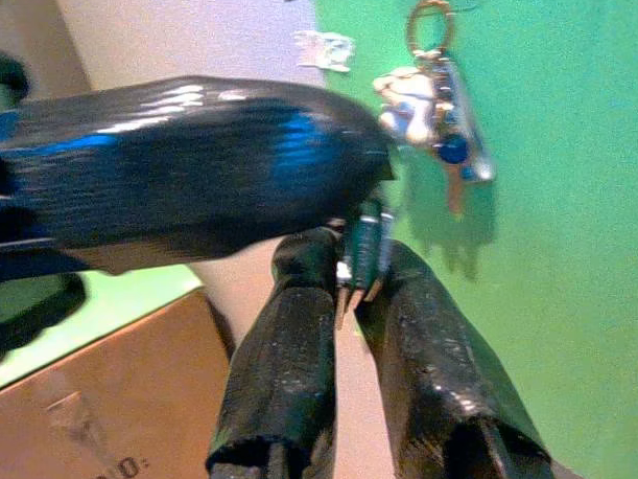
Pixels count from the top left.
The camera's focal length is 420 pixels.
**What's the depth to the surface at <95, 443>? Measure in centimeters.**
About 67.4 cm.

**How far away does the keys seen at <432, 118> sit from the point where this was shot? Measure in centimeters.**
About 20.1 cm.

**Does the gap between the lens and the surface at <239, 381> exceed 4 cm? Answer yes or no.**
Yes.

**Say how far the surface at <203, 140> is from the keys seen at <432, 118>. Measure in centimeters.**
About 16.2 cm.

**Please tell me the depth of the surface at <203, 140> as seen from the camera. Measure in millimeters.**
About 61 mm.

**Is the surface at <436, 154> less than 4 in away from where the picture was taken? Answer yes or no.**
No.

